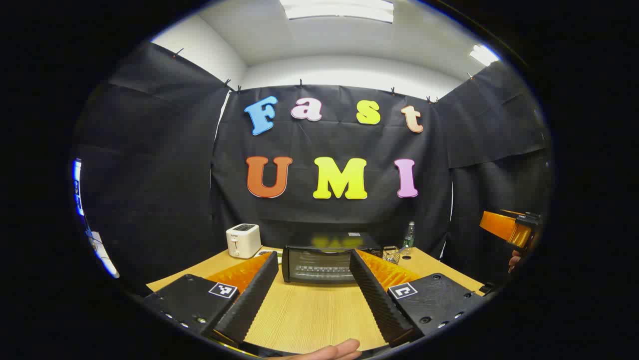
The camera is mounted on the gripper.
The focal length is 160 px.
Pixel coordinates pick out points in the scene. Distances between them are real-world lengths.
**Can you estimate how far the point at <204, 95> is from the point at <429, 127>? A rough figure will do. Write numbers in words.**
One hundred sixty-five centimetres.

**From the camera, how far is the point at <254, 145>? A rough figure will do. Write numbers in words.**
Ninety-three centimetres.

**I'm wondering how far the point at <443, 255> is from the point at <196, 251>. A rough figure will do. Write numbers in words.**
One hundred sixty-five centimetres.

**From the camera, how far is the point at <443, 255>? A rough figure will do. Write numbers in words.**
Seventy-seven centimetres.

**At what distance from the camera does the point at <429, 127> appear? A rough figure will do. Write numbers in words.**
Ninety centimetres.

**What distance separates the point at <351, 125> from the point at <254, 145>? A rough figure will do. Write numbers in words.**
Sixty-four centimetres.

